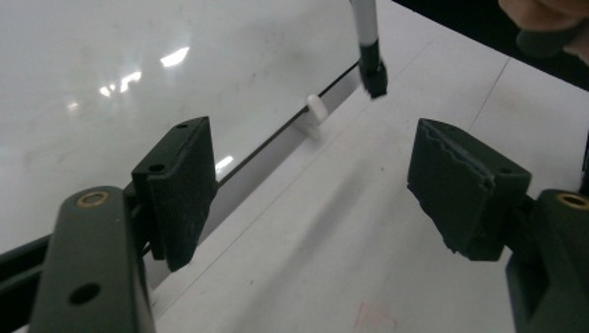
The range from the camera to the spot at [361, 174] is 246 mm.
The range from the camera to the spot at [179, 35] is 174 mm.
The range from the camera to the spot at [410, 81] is 333 mm.
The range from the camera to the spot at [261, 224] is 205 mm.
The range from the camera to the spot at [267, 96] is 212 mm.
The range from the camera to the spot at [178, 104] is 171 mm.
